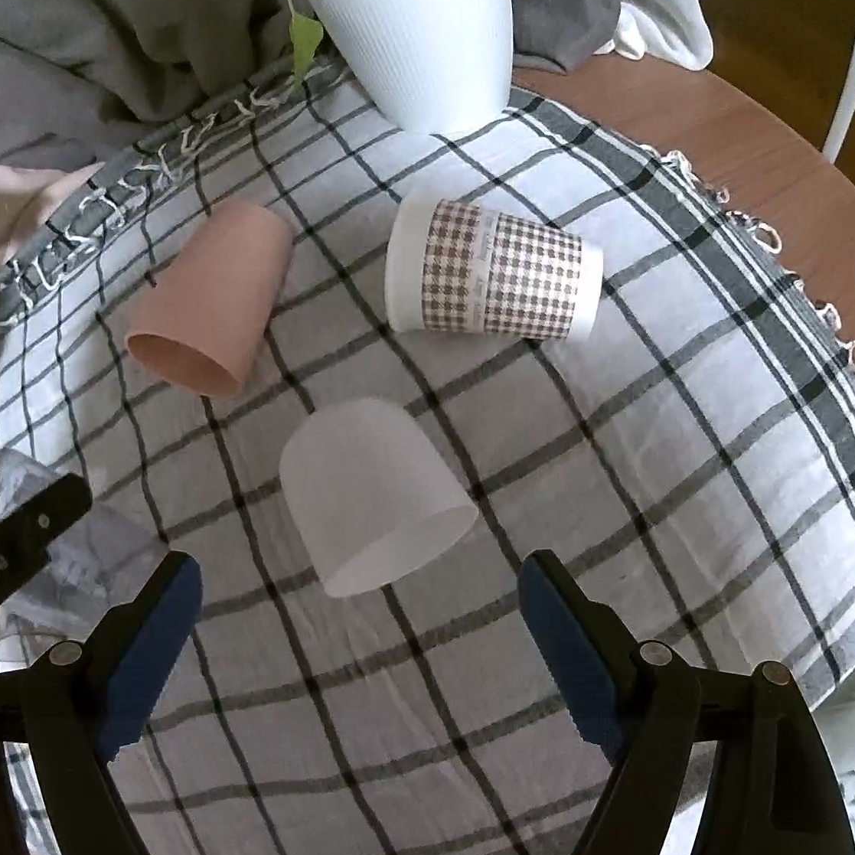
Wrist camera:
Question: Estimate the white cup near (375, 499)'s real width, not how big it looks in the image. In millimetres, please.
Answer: Around 61 mm across.

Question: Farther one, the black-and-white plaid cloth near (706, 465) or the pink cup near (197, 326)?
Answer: The more distant is the pink cup.

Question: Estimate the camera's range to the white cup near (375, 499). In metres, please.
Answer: 0.163 m, roughly.

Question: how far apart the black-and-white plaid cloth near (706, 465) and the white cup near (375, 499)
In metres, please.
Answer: Somewhere around 0.157 m.

